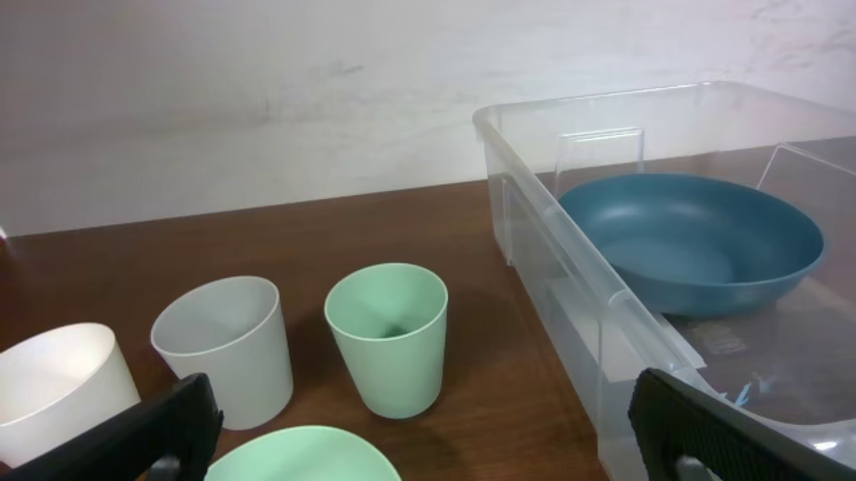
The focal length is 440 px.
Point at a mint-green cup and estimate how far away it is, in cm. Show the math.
Pixel: (388, 301)
Edge pixels: (386, 263), (386, 416)
Size in the image = 416 - 263 = 153 px
Actual size ~ 10.1 cm
Depth = focal length * actual size / size in the image = 440 * 10.1 / 153 = 29.0 cm
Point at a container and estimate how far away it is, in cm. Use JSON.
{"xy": [768, 360], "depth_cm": 30.2}
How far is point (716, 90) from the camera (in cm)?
41.4
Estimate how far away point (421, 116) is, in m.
0.588
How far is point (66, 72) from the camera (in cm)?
52.2
